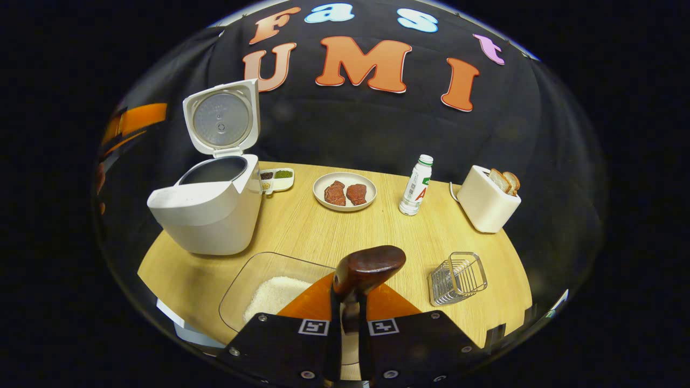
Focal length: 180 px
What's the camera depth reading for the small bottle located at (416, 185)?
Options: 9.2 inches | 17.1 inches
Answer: 17.1 inches
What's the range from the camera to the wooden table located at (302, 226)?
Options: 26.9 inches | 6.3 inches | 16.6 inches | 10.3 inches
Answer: 16.6 inches
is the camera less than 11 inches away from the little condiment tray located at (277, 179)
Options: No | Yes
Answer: No
